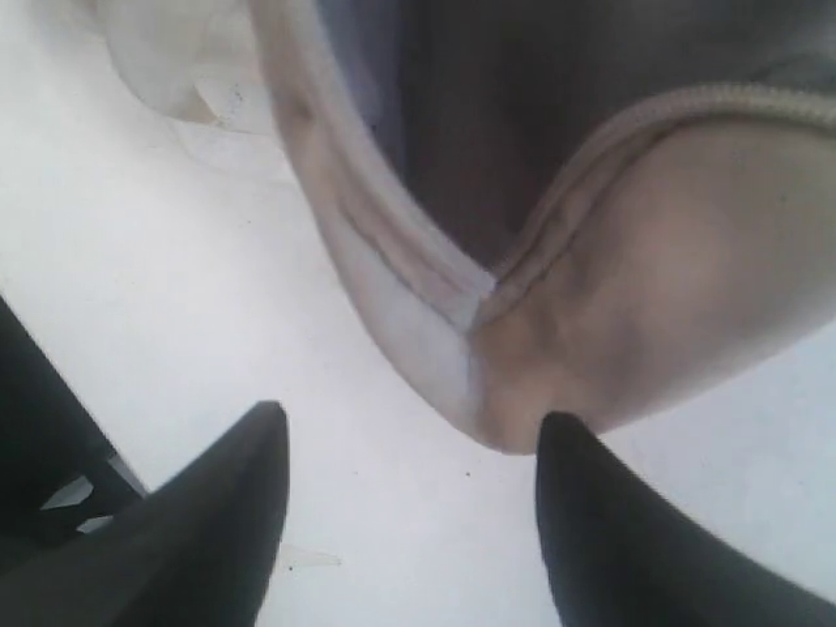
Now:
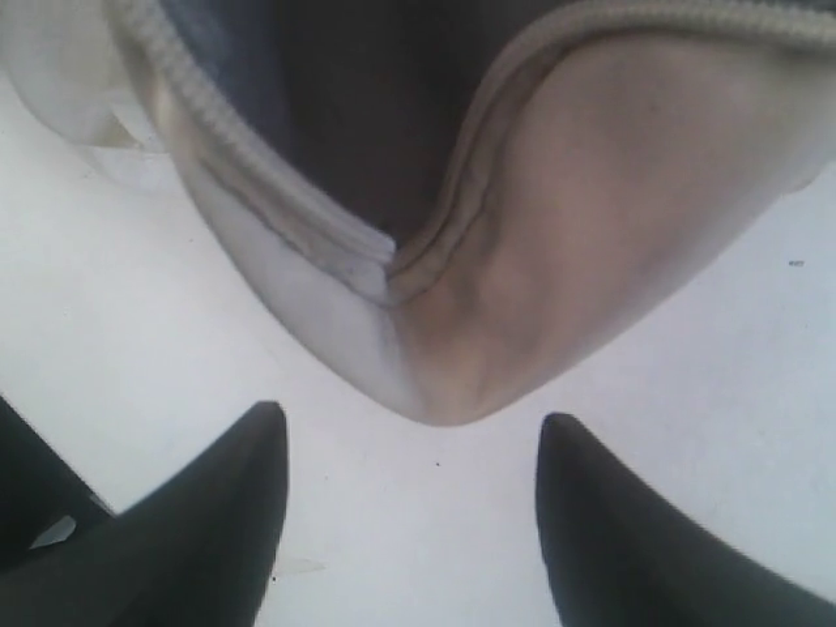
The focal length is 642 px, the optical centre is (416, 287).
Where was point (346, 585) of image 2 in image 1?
[360, 585]
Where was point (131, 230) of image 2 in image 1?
[197, 204]
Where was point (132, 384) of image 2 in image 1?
[178, 356]
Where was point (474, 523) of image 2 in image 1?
[496, 540]
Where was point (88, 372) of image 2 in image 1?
[136, 339]
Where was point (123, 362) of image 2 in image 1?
[172, 333]
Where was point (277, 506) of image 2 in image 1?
on the gripper
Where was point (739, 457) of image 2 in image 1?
[774, 511]
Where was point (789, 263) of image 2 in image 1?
out of view
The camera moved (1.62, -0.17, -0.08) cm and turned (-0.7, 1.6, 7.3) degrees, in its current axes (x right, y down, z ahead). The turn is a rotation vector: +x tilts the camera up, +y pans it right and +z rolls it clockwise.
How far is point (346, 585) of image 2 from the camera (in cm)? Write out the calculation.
Same point in image 1: (360, 585)
Lens distortion: small
Corrected for the turn = (360, 585) rotated by (0.7, -1.6, -7.3) degrees = (380, 582)
Parallax in x = 380 − 346 = 34 px
Pixels from centre = 380 − 416 = -36 px
Depth = (focal length × move right − pixels from centre × move ahead) / parallax = (642 × 1.62 − (-36) × (-0.08)) / 34 = (1040.04 − 2.88) / 34 = 1037.16 / 34 = 30.5 cm
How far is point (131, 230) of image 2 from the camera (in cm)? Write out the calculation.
Same point in image 1: (197, 204)
Lens distortion: small
Corrected for the turn = (197, 204) rotated by (0.7, -1.6, -7.3) degrees = (167, 225)
Parallax in x = 167 − 131 = 36 px
Pixels from centre = 167 − 416 = -249 px
Depth = (focal length × move right − pixels from centre × move ahead) / parallax = (642 × 1.62 − (-249) × (-0.08)) / 36 = (1040.04 − 19.92) / 36 = 1020.12 / 36 = 28.3 cm
